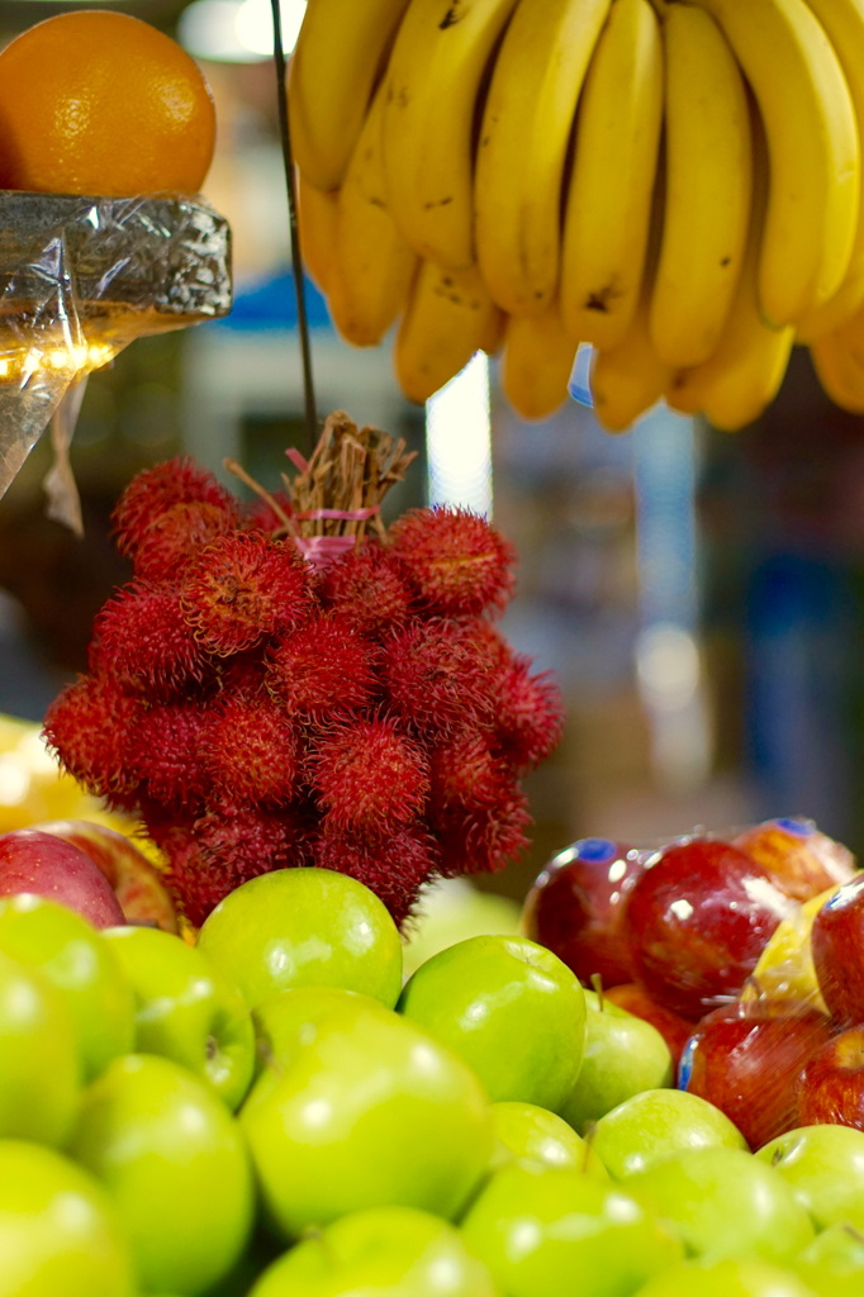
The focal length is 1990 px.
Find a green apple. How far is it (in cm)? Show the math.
Position in the image: (365, 1119)
Opposite edges: (240, 1119), (489, 1121)
Size in pixels = sqrt((489 - 240)**2 + (1121 - 1119)**2) = 249 px
Actual size ~ 7.6 cm
Distance from the camera = focal length * actual size / size in pixels = 1990 * 7.6 / 249 = 60.7 cm
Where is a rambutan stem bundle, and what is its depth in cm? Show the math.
Position in the image: (309, 680)
Opposite edges: (114, 598), (527, 769)
Size in pixels = sqrt((527 - 114)**2 + (769 - 598)**2) = 447 px
Actual size ~ 18.4 cm
Distance from the camera = focal length * actual size / size in pixels = 1990 * 18.4 / 447 = 81.9 cm
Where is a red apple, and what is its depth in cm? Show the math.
Position in the image: (699, 923)
Opposite edges: (669, 1008), (727, 844)
Size in pixels = sqrt((727 - 669)**2 + (1008 - 844)**2) = 174 px
Actual size ~ 7.8 cm
Distance from the camera = focal length * actual size / size in pixels = 1990 * 7.8 / 174 = 89.2 cm
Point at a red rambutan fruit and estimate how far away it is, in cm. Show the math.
Position in the image: (224, 853)
Opposite edges: (166, 869), (304, 828)
Size in pixels = sqrt((304 - 166)**2 + (869 - 828)**2) = 144 px
Actual size ~ 5.8 cm
Distance from the camera = focal length * actual size / size in pixels = 1990 * 5.8 / 144 = 80.2 cm
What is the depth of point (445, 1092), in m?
0.615
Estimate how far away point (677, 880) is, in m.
0.896
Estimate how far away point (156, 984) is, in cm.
63.7
